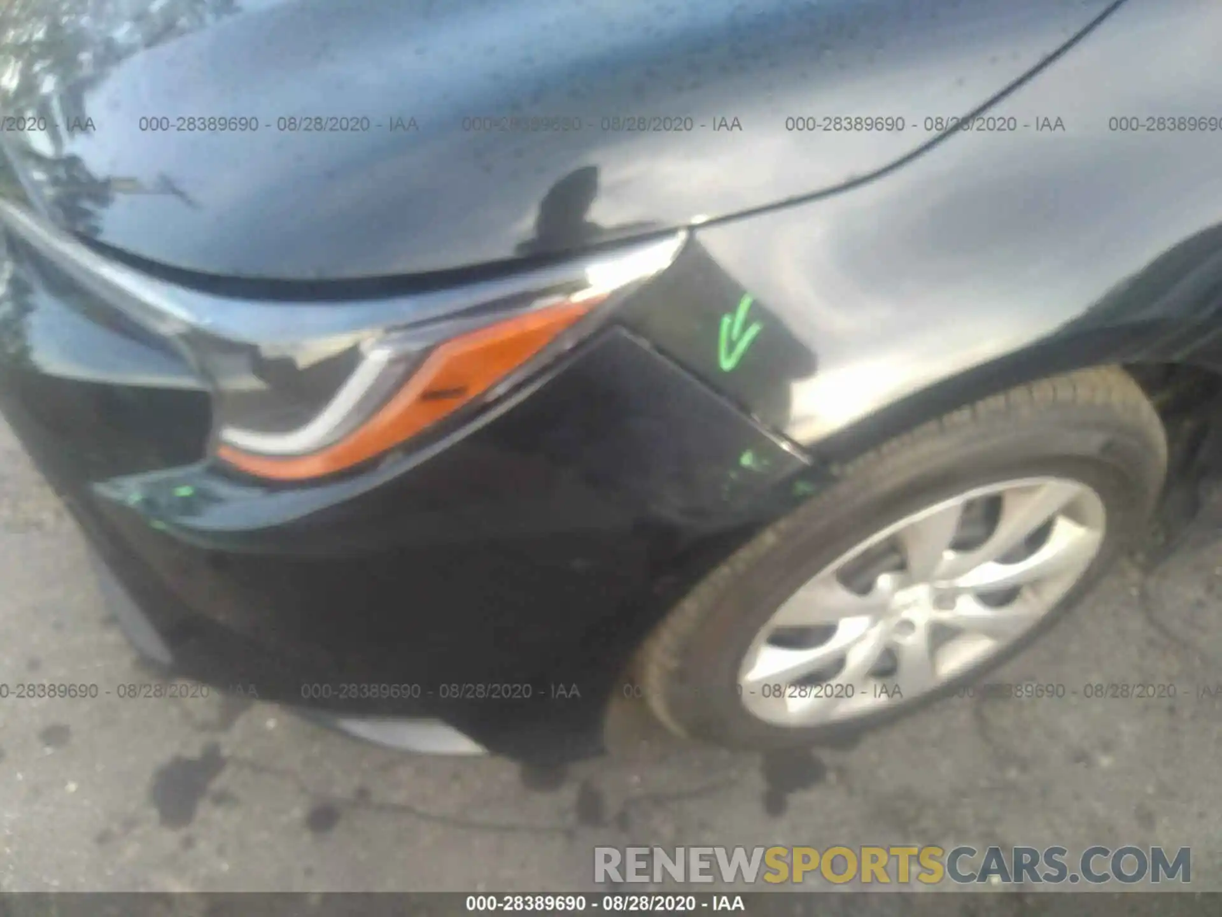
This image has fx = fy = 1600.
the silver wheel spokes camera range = 1.79 m
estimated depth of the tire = 1.58 m
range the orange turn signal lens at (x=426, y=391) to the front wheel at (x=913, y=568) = 0.60 m
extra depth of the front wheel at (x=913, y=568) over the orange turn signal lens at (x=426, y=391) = 0.28 m
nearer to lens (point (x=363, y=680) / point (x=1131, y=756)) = point (x=363, y=680)
